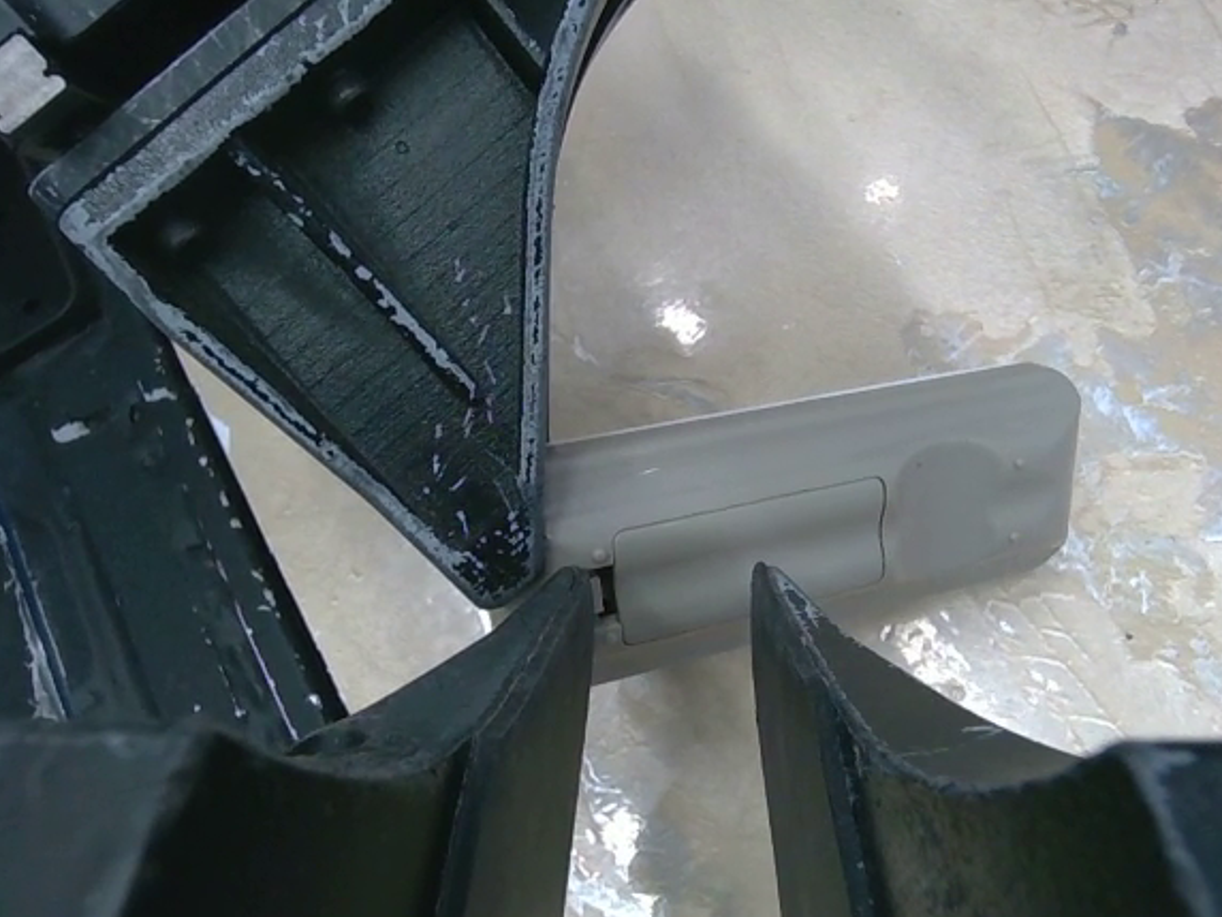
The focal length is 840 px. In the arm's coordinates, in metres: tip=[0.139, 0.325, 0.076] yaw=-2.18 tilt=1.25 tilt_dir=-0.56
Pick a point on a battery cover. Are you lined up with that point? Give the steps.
Battery cover: at (744, 546)
Where the gripper would land if it went straight down: (670, 589)
Error right in the picture ≈ 0.013 m
Error up in the picture ≈ 0.009 m
Picture right, in the arm's axes = (cos(yaw), sin(yaw)) = (cos(-2.18), sin(-2.18)) = (-0.572, -0.820)
Picture up, in the arm's axes = (-sin(yaw), cos(yaw)) = (0.820, -0.572)
Move = error right * picture right + error up * picture up = 0.013 * (-0.572, -0.820) + 0.009 * (0.820, -0.572) = (0.000, -0.016) m
Goal = tip + move = (0.139, 0.325) + (0.000, -0.016) = (0.139, 0.309) m
Length of the move = sqrt(0.000^2 + (-0.016)^2) = 0.016 m
Lined up (within 0.02 m)? 0.016 < 0.02, so yes
